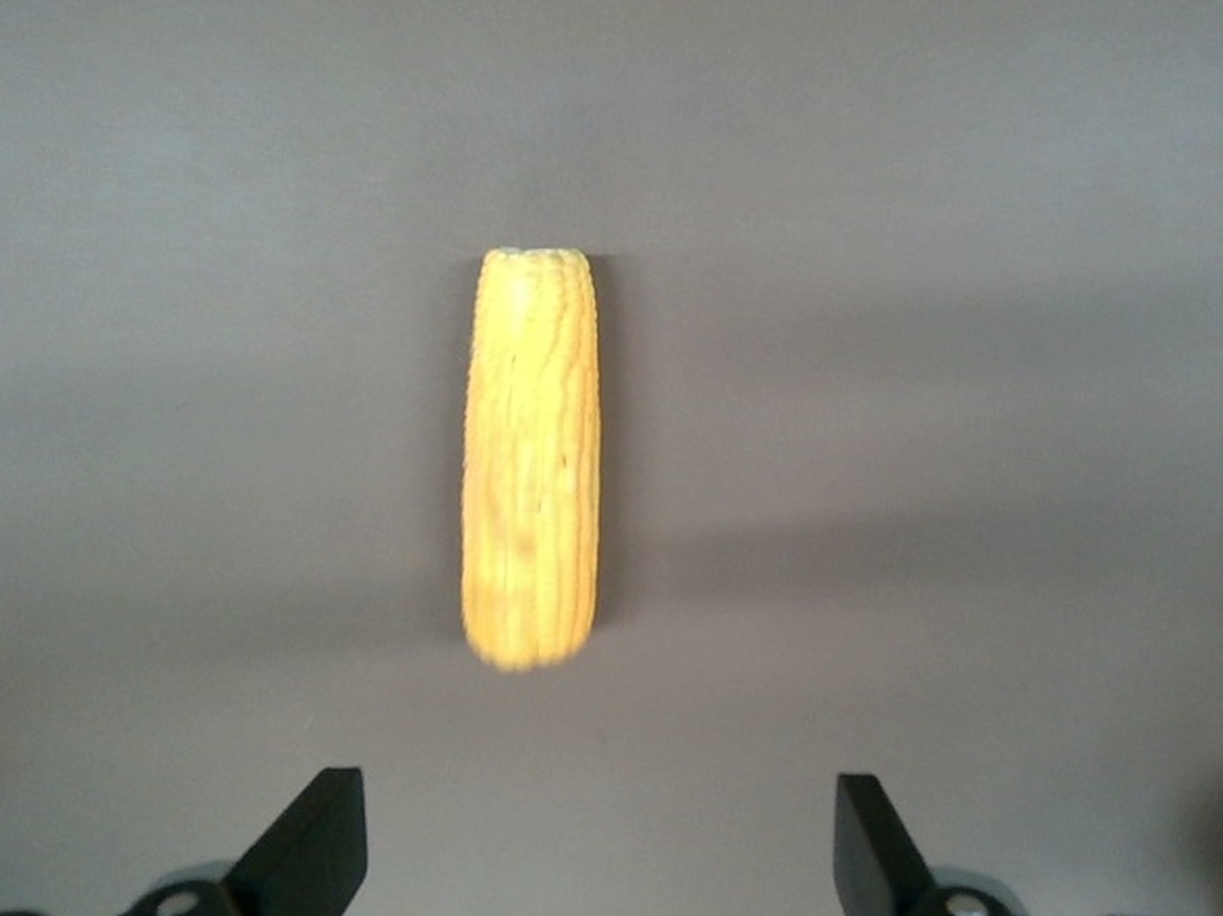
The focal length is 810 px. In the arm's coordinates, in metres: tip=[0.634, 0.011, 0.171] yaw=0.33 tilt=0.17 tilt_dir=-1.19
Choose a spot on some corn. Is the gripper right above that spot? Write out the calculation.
Corn: pixel (533, 488)
Where the gripper would land: (625, 528)
Error right in the picture ≈ -0.030 m
Error up in the picture ≈ 0.029 m
Picture right, in the arm's axes = (cos(yaw), sin(yaw)) = (cos(0.33), sin(0.33)) = (0.946, 0.324)
Picture up, in the arm's axes = (-sin(yaw), cos(yaw)) = (-0.324, 0.946)
Move = error right · picture right + error up · picture up = -0.030 · (0.946, 0.324) + 0.029 · (-0.324, 0.946) = (-0.038, 0.018) m
New position = tip + move = (0.634, 0.011) + (-0.038, 0.018) = (0.596, 0.029) m
Length of the move = √((-0.038)² + 0.018²) = 0.042 m
Lined up (within 0.02 m)? 0.042 ≥ 0.02, so no
